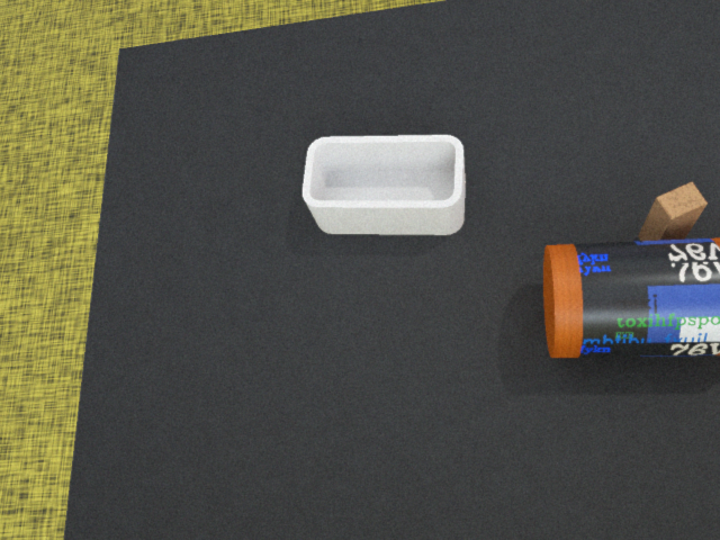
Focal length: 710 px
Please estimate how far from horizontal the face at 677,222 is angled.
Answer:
about 89°
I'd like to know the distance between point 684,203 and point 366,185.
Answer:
about 21.0 centimeters
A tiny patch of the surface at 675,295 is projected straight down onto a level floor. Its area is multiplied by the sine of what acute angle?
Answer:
about 74°
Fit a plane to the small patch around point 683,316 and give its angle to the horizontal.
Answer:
about 36°
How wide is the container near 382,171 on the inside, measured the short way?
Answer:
about 4.4 centimeters
